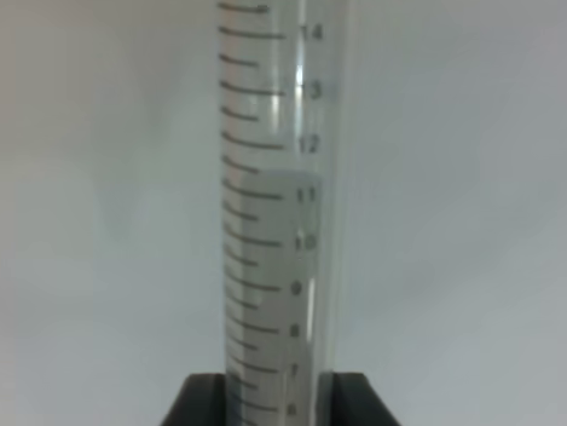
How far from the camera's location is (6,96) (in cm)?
22.8

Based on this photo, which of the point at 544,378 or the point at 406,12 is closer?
the point at 406,12

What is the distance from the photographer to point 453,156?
0.795 ft

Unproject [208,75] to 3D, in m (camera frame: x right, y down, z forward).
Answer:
(-0.024, -0.043, 0.231)

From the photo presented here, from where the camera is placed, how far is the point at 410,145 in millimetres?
240

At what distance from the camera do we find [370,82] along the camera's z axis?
0.24 m

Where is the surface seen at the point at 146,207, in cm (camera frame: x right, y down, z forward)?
(-4.5, -0.2, 23.8)

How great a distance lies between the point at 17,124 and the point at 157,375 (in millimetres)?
96

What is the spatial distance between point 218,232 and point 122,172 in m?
0.04

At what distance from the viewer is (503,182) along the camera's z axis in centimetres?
24.5

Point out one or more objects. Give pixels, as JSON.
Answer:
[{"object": "tube", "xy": [278, 191]}]

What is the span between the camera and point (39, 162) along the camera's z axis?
233 mm

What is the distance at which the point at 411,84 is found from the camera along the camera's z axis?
0.776 feet

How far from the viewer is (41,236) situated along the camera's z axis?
0.24 m

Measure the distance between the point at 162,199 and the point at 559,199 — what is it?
13.1cm

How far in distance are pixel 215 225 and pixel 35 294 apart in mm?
65
